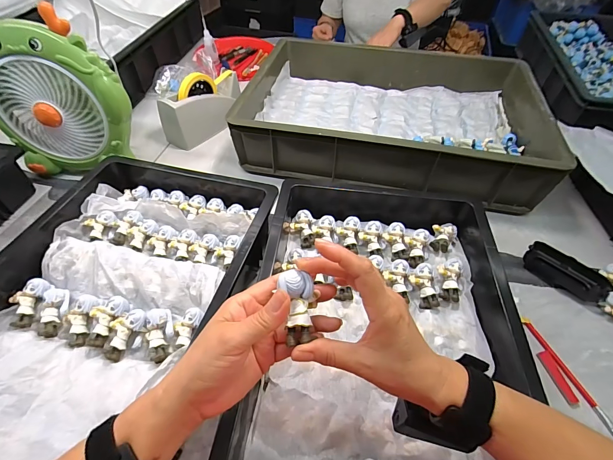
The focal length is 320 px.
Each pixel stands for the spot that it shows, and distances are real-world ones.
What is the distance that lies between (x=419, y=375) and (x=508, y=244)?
0.397 meters

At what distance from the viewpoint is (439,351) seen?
40.8 centimetres

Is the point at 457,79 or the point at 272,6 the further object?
the point at 272,6

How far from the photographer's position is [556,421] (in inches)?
9.72

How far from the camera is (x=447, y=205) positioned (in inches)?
20.82

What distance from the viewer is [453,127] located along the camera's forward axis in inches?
27.53

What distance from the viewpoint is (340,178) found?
0.633 metres

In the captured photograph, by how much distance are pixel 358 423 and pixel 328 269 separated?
0.200 meters

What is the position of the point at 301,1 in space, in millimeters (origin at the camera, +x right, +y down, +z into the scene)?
(-27, -1345, 1902)

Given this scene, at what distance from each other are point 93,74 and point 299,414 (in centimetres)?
57.1

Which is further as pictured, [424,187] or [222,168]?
[222,168]

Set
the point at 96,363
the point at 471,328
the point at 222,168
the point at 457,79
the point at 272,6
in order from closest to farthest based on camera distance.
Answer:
the point at 96,363 < the point at 471,328 < the point at 222,168 < the point at 457,79 < the point at 272,6

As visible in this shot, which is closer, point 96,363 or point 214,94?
point 96,363

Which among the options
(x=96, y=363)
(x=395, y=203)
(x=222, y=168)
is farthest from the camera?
(x=222, y=168)

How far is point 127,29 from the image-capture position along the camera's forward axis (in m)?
0.948

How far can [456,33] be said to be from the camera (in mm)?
1749

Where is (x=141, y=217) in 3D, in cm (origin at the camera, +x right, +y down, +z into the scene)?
(-25.9, -1.9, 50.7)

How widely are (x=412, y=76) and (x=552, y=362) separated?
667mm

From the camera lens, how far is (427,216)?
0.550m

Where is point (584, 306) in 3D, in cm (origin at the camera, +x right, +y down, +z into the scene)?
(39.9, 10.9, 46.5)

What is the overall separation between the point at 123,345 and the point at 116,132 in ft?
1.244

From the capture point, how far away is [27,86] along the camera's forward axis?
1.777ft

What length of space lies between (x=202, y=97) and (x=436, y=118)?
0.516 metres
